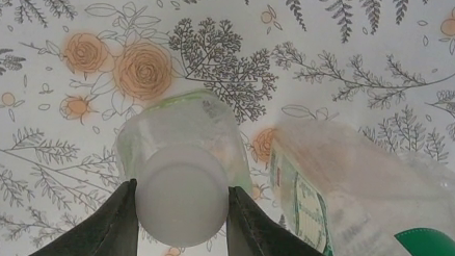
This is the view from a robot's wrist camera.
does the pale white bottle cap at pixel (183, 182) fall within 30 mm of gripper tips Yes
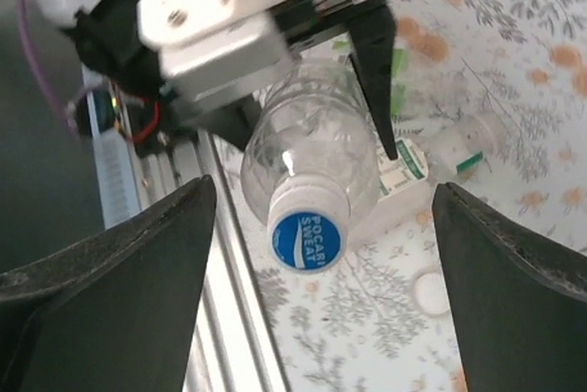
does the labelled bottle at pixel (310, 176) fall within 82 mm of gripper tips Yes
